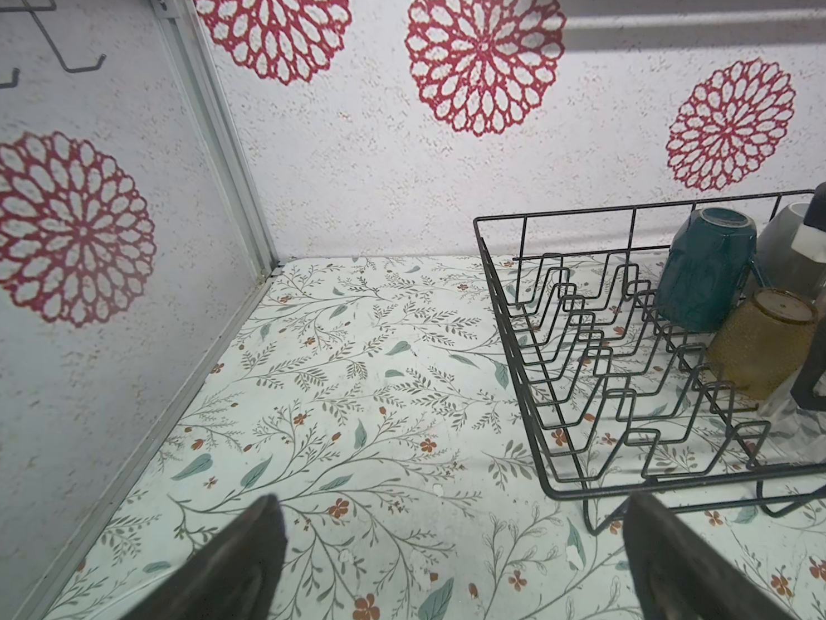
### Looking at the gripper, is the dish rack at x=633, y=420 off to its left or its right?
Right

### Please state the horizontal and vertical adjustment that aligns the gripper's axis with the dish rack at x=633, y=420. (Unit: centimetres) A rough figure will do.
Right by 16 cm, then down by 17 cm

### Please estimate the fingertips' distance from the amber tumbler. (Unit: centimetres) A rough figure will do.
36 cm

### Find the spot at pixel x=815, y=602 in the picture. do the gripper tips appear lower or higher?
Higher

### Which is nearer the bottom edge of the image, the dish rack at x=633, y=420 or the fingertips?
The fingertips

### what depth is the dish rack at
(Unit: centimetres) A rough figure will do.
35 cm

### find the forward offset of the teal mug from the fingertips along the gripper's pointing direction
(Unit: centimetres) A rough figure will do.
30 cm

